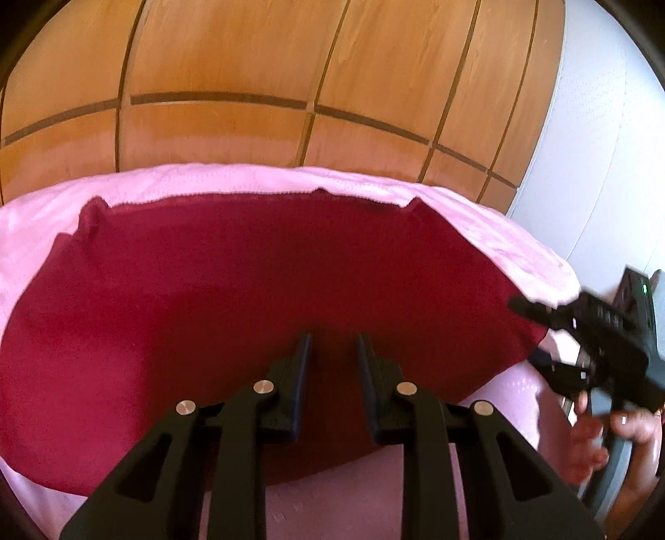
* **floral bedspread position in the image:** Floral bedspread not visible.
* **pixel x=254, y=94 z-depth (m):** 0.388
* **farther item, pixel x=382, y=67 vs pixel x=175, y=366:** pixel x=382, y=67
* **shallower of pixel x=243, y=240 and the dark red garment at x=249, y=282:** dark red garment at x=249, y=282
